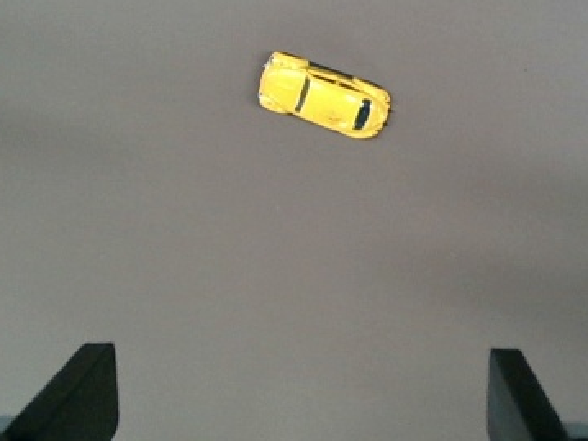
Compared to 1.9 cm, is the yellow beetle car wider?
Answer: yes
The yellow beetle car length (centimetres)? Tell me briefly.
Answer: I'd say 10.5 cm.
